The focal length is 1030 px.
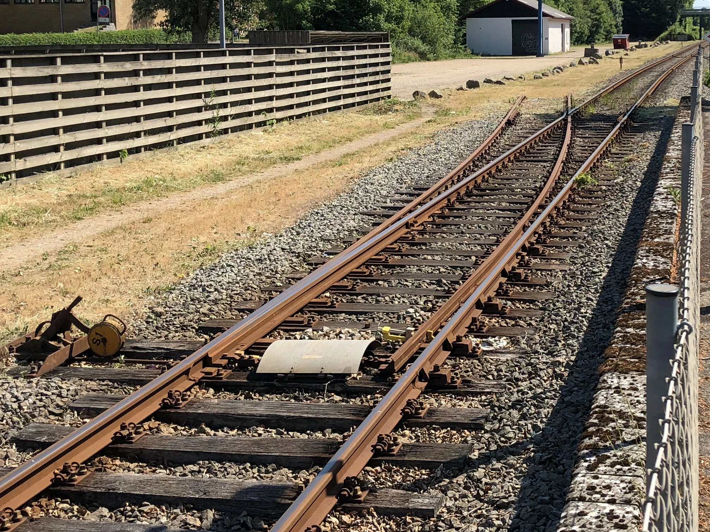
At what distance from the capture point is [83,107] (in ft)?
54.1

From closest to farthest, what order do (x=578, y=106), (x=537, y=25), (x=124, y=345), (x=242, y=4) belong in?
(x=124, y=345)
(x=578, y=106)
(x=242, y=4)
(x=537, y=25)

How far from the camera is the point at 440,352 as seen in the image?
23.2 ft

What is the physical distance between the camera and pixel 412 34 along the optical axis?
202 feet

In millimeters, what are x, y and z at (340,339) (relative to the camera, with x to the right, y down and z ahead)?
(-91, 496, 7126)

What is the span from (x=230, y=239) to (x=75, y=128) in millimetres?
5930

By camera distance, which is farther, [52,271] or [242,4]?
[242,4]

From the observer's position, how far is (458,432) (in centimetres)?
590

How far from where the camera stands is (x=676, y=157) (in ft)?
51.0

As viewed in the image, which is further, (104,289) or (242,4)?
(242,4)

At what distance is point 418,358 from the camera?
678 cm

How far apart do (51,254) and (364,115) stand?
53.3 feet

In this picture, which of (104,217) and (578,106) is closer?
(104,217)

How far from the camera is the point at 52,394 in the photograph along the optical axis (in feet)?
22.5

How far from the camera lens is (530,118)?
24628 millimetres

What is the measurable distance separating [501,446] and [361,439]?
30.3 inches

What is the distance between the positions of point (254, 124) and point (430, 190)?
921 cm

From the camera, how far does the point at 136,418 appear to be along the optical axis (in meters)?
6.17

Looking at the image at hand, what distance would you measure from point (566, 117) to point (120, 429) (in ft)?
59.3

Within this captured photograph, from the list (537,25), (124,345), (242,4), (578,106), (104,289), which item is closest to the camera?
(124,345)

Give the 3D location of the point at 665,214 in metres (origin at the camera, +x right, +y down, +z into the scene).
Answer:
(3.37, -0.56, 10.86)

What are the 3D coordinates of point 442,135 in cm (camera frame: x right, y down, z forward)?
(186, -279, 2166)

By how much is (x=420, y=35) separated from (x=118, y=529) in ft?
196
